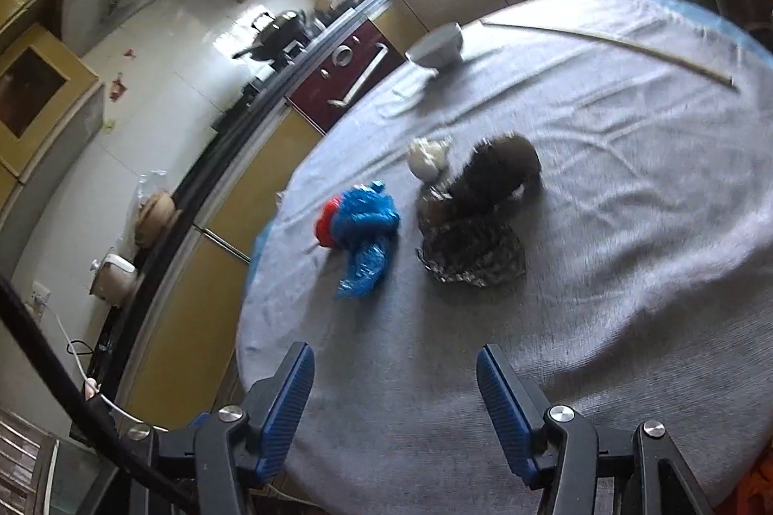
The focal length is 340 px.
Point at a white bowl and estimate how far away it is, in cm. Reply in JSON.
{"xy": [439, 46], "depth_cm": 48.8}
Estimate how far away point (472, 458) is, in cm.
18.2
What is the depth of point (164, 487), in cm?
5.1
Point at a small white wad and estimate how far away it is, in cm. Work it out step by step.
Location: (428, 157)
Edges: (407, 156), (448, 163)
Span in pixels = √((448 − 407)² + (163 − 156)²) = 42 px
Real span ≈ 4.7 cm
Distance from the camera = focal length × real span / span in pixels = 340 × 4.7 / 42 = 38.0 cm
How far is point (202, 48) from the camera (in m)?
1.106
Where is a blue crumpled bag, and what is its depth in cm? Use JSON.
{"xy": [365, 225], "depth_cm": 32.5}
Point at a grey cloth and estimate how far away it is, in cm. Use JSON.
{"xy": [632, 257], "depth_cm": 18.0}
